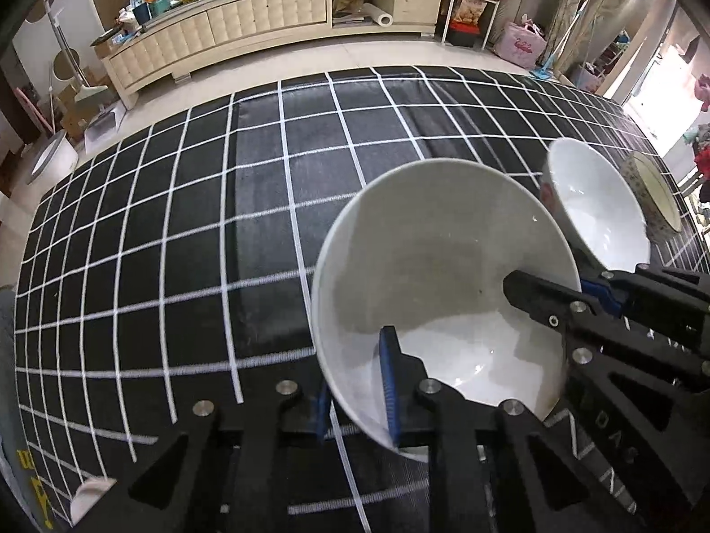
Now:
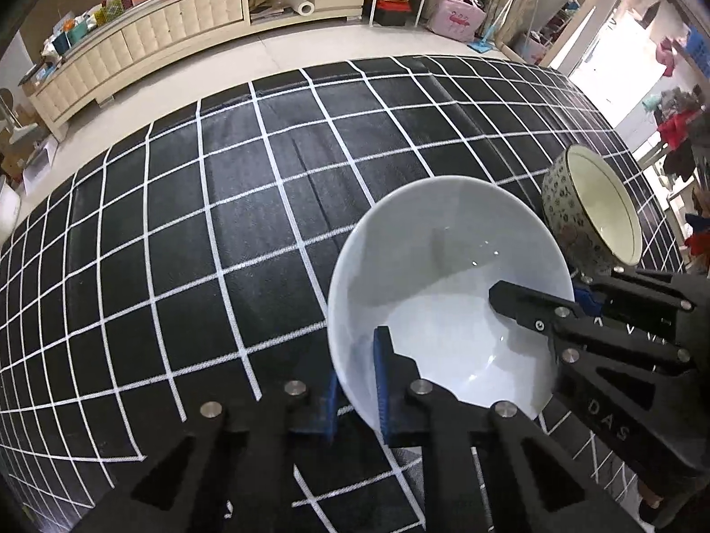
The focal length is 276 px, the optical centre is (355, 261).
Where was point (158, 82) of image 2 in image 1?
[237, 67]
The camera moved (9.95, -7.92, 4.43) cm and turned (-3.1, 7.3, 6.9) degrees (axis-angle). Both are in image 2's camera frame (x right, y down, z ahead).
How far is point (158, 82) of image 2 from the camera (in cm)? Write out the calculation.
Match in image 1: (237, 67)
Lens distortion: too large to triangulate
Depth by eye ≈ 77.4 cm
